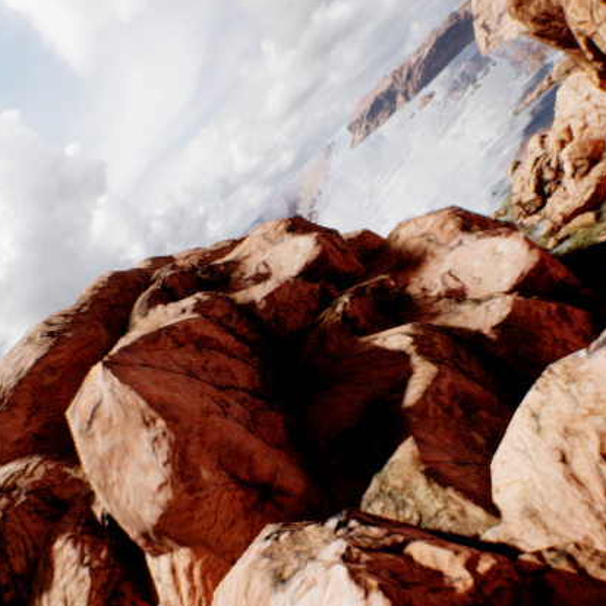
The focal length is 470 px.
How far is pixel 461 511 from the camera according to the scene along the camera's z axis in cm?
1472

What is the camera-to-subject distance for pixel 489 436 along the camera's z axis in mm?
21122

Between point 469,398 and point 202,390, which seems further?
point 202,390

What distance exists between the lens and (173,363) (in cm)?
2614

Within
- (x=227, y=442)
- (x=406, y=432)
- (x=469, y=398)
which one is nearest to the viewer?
(x=406, y=432)

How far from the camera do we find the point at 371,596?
8739 mm

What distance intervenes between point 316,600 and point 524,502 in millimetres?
7214

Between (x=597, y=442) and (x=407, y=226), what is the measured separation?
105 ft

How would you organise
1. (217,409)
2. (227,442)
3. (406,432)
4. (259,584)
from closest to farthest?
(259,584) → (406,432) → (227,442) → (217,409)

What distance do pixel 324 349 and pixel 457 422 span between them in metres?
11.2

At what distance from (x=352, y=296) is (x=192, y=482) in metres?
17.4

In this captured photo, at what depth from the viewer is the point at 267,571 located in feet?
41.8

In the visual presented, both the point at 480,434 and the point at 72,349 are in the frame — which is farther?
the point at 72,349

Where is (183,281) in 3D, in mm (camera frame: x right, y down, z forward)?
(-9985, -1584, 39214)

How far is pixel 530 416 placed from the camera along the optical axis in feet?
47.2

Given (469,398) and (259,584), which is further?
(469,398)

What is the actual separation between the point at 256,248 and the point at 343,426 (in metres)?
26.2

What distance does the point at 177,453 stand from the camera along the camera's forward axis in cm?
1969

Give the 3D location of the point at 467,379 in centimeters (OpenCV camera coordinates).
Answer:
(865, 415, 2455)

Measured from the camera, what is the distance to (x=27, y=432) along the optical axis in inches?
1205

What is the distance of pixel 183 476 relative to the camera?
64.3 ft

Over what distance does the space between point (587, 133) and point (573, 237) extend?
1532 centimetres

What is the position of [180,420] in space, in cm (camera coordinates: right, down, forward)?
(-544, 530, 2027)
